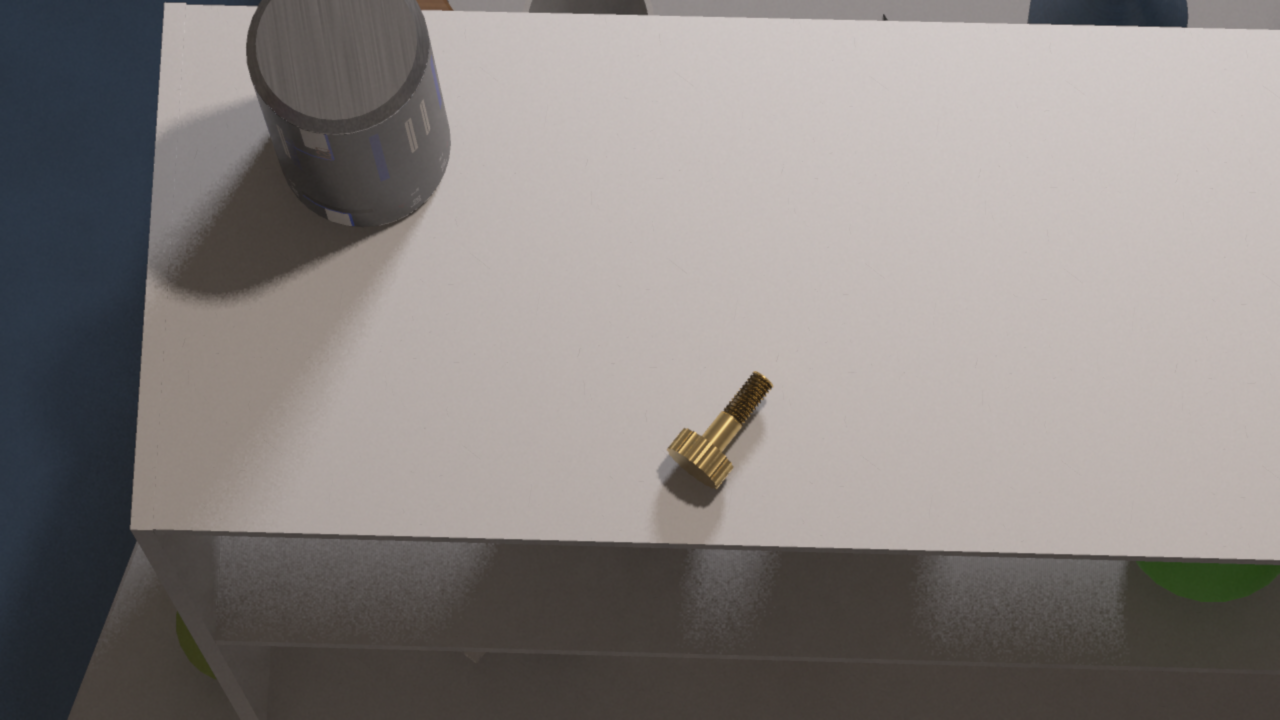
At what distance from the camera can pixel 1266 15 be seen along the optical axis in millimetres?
2466

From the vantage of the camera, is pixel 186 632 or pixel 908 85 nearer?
pixel 908 85

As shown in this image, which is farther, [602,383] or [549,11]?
[549,11]

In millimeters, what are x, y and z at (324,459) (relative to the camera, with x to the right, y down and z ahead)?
(-119, 37, 1788)

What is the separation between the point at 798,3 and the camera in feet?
8.122

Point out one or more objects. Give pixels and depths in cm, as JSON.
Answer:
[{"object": "bolt", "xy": [718, 435], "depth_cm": 176.8}]

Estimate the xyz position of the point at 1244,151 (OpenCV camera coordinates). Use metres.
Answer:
(0.230, -0.079, 1.809)

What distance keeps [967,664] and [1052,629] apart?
0.038 metres

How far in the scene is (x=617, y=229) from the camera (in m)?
1.808

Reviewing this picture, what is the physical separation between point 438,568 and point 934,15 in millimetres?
606

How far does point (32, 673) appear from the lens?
313.3cm

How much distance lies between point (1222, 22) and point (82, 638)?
101.5cm

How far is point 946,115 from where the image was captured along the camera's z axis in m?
1.817

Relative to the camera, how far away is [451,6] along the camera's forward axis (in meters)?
2.399

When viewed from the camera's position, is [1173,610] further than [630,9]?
No

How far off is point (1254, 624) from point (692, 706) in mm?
310

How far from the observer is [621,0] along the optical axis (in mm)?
2412

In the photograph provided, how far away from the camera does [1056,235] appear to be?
1.803 m
